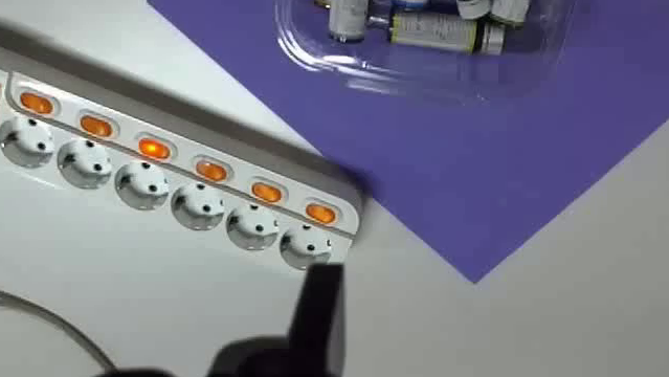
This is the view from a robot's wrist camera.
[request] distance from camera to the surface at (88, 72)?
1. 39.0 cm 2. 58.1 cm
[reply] 2.
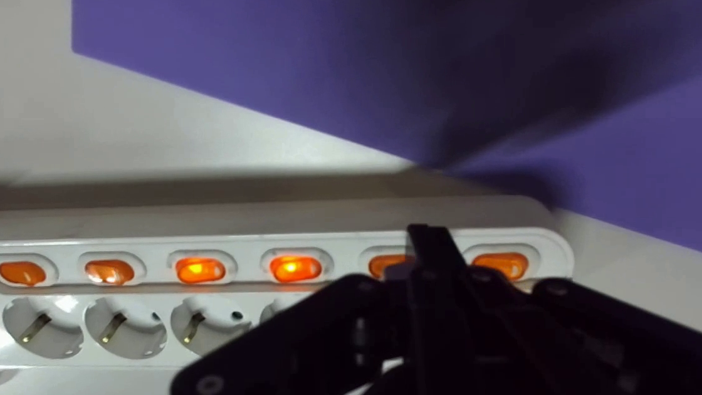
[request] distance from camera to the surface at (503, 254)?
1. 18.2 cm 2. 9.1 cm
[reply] 1.
